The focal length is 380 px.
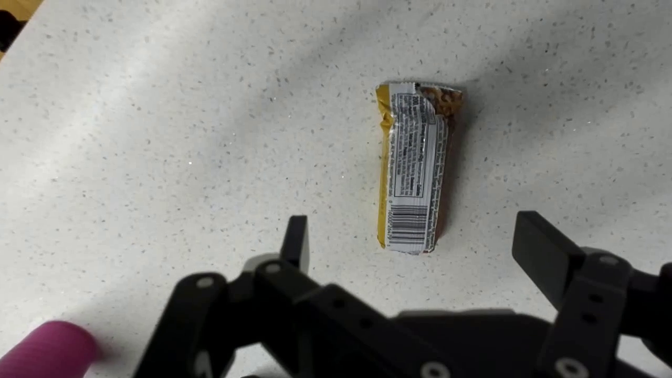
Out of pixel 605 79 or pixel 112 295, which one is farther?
pixel 112 295

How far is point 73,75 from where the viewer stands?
0.826 feet

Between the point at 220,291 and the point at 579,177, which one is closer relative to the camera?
the point at 220,291

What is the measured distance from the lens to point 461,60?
0.802ft

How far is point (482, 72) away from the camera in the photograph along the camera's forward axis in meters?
0.248

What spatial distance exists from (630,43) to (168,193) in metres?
0.328

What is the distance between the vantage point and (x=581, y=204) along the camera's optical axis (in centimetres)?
28.7

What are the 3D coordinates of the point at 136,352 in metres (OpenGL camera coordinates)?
(-0.191, -0.157, -0.360)

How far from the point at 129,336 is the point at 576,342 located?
38.2cm

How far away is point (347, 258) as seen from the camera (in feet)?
1.021

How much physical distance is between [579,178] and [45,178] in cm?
39.2

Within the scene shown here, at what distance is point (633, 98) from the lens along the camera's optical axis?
0.832 feet

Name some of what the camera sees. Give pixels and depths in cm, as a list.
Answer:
- snack pack (411,174): 24.9 cm

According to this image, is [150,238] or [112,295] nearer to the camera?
[150,238]

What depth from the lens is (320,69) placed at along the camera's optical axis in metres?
0.248

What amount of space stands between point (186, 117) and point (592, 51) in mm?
268

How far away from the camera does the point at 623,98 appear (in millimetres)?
254

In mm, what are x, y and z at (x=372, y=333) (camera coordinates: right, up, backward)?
(7, -31, -79)
